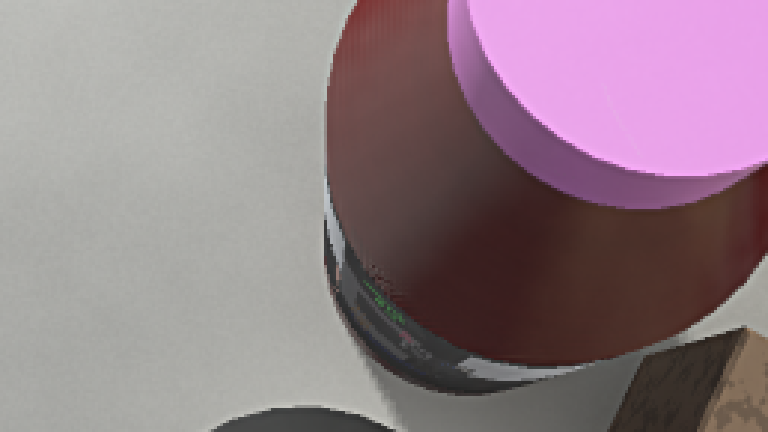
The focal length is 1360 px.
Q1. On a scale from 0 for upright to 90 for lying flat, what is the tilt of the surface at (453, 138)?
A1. 22 degrees.

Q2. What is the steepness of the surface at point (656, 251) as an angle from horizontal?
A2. 68 degrees.

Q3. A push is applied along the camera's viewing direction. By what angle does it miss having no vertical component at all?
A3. 80 degrees.

